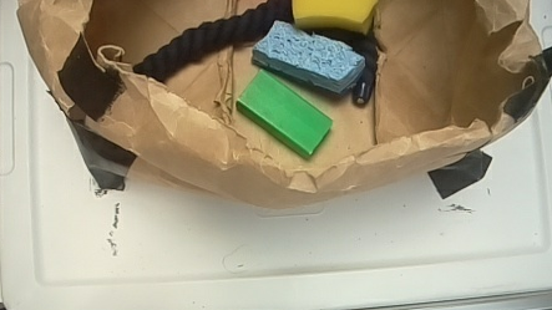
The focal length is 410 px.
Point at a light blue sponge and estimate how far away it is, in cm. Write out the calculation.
Location: (324, 62)
Opposite edges: (261, 41), (359, 75)
Size in pixels = √((359 − 261)² + (75 − 41)²) = 104 px
Real size ≈ 6.9 cm
Depth = focal length × real size / size in pixels = 410 × 6.9 / 104 = 27.2 cm
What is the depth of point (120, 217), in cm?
28.2
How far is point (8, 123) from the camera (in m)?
0.285
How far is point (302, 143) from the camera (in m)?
0.271
